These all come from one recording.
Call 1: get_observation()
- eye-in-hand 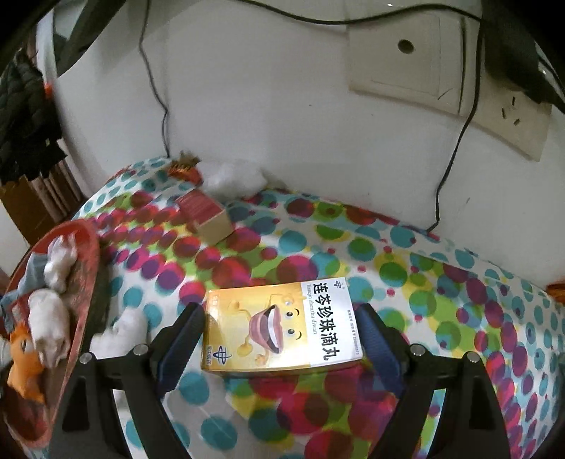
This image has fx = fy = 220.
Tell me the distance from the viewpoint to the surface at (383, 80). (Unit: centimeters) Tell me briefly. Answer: 10.7 centimetres, roughly.
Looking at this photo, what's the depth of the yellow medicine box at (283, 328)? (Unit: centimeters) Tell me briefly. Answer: I'd say 10.6 centimetres.
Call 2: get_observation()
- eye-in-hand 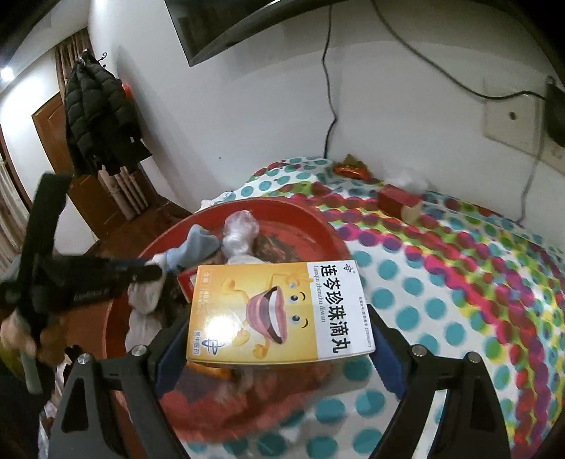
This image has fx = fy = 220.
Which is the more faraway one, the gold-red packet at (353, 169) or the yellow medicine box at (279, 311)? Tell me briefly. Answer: The farther one is the gold-red packet.
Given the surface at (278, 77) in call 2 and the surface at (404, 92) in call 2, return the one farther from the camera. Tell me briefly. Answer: My answer is the surface at (278, 77) in call 2.
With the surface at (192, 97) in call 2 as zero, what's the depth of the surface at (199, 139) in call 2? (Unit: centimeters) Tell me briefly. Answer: 16.6 centimetres.
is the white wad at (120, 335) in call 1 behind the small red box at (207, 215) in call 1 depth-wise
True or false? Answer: false
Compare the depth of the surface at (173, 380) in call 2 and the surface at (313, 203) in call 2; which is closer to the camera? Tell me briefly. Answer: Pretty sure it's the surface at (173, 380) in call 2.
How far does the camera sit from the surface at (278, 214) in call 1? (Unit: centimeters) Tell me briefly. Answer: 21.1 centimetres.
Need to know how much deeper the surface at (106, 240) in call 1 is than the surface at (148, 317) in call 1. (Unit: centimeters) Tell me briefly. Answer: 7.2 centimetres behind.
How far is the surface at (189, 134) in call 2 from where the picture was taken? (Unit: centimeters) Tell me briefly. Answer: Around 75.4 centimetres.
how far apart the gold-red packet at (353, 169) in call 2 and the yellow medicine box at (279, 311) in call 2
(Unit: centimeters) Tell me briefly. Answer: Around 33.5 centimetres, point to point.
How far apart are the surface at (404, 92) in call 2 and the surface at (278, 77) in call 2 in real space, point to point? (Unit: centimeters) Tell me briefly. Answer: roughly 24.4 centimetres
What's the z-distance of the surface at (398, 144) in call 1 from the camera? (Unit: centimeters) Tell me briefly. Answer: I'd say 14.0 centimetres.
